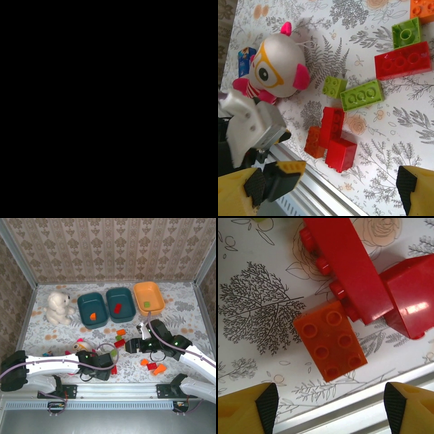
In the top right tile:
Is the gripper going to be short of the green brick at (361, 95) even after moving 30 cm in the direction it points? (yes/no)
no
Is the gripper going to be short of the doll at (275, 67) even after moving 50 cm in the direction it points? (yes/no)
no
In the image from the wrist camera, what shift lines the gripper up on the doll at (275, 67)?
8.6 cm left / 1.0 cm up
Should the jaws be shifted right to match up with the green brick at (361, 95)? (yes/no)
yes
